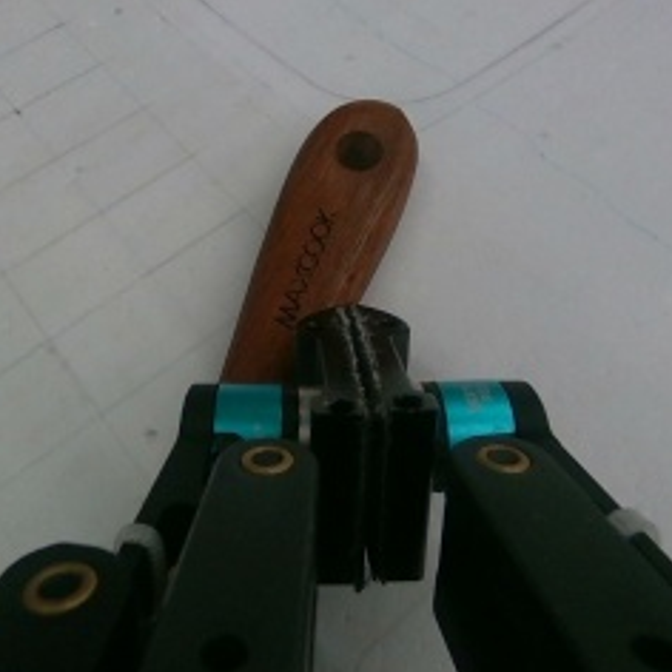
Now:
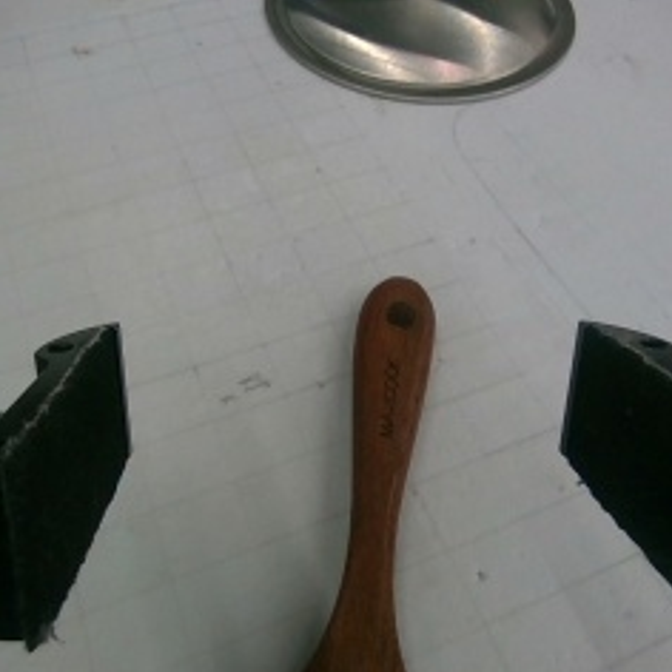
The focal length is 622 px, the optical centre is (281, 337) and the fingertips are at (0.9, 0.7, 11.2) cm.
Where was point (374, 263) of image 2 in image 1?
out of view
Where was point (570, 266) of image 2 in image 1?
[252, 9]
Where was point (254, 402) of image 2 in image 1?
out of view
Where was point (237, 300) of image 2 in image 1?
out of view
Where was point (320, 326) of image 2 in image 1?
out of view
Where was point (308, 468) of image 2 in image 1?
out of view
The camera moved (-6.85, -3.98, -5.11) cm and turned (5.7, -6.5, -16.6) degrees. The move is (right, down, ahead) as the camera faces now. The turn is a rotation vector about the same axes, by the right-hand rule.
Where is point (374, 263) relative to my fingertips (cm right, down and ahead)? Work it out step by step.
Match in image 1: out of view, so can't triangulate
Depth ≈ 21.6 cm
Right of the camera = (x - centre x) × depth / focal length = (374 - 281) × 21.6 / 622 = 3.2 cm
Down from the camera = (y - centre y) × depth / focal length = (263 - 337) × 21.6 / 622 = -2.6 cm
Offset = (right, down, depth) - fingertips = (3.2, -2.6, 21.6) - (0.9, 0.7, 11.2) = (2.3, -3.3, 10.4) cm
If I closed now, would that point be between the fingertips? no
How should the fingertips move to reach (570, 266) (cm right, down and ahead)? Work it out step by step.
Match in image 1: (252, 9)
Lens distortion: small
With the camera's turn undone = (252, 9) rotated by (-5.7, 6.5, 16.6) degrees = (404, 96)
Parallax in y = 96 - 266 = -170 px
Pixels from centre = 96 - 337 = -241 px
Depth = (focal length × move down - pixels from centre × move ahead) / parallax = (622 × (-3.98) - (-241) × (-5.11)) / (-170) = (-2475.56 - 1231.51) / (-170) = -3707.07 / (-170) = 21.8 cm
Right of the camera = (x - centre x) × depth / focal length = (570 - 281) × 21.8 / 622 = 10.1 cm
Down from the camera = (y - centre y) × depth / focal length = (266 - 337) × 21.8 / 622 = -2.5 cm
Offset = (right, down, depth) - fingertips = (10.1, -2.5, 21.8) - (0.9, 0.7, 11.2) = (9.2, -3.2, 10.6) cm
If I closed now, would that point be between the fingertips? no
